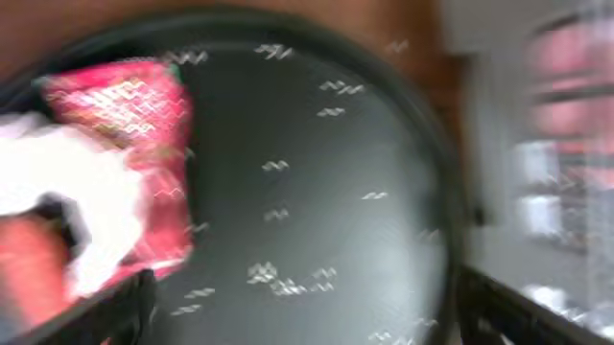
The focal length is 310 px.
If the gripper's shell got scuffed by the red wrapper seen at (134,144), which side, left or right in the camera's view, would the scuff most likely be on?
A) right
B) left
B) left
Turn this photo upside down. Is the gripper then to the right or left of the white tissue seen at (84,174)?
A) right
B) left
B) left
